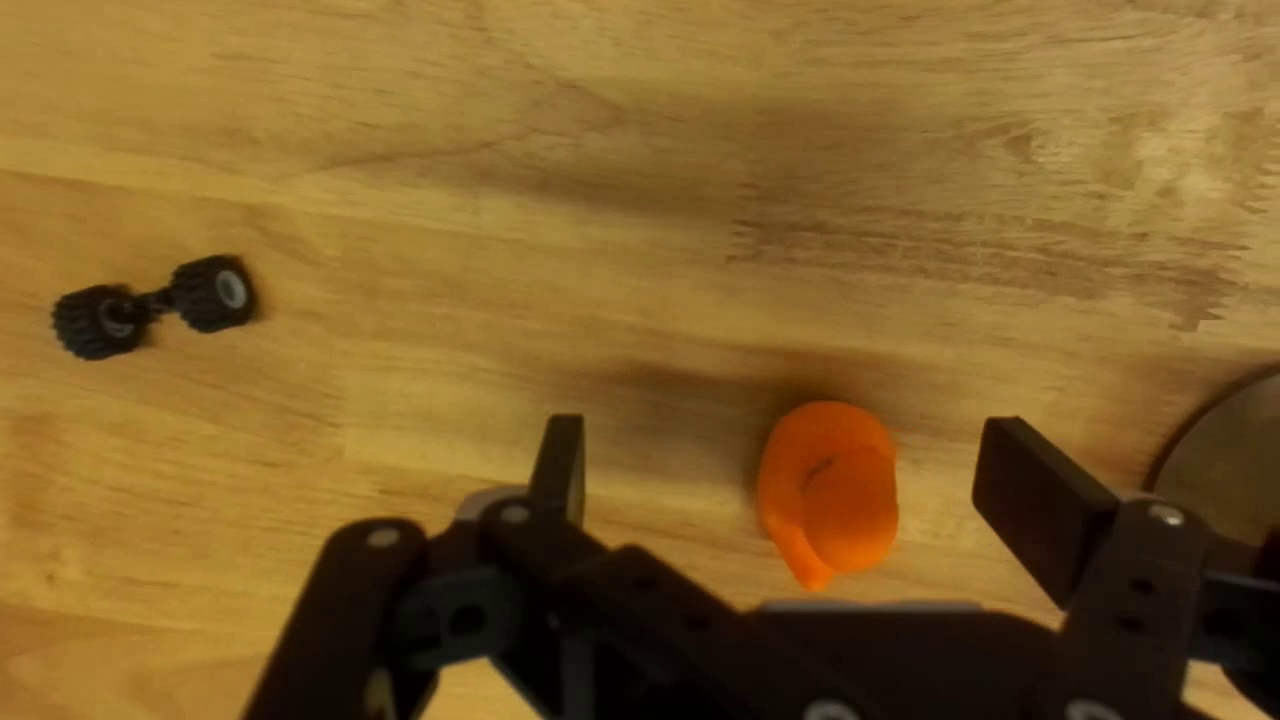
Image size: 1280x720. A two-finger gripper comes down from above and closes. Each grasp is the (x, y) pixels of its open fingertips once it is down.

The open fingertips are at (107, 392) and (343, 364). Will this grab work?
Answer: No

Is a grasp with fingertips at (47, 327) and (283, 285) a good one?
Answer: Yes

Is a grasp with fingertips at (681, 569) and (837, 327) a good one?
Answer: No

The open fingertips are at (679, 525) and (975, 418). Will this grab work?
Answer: Yes

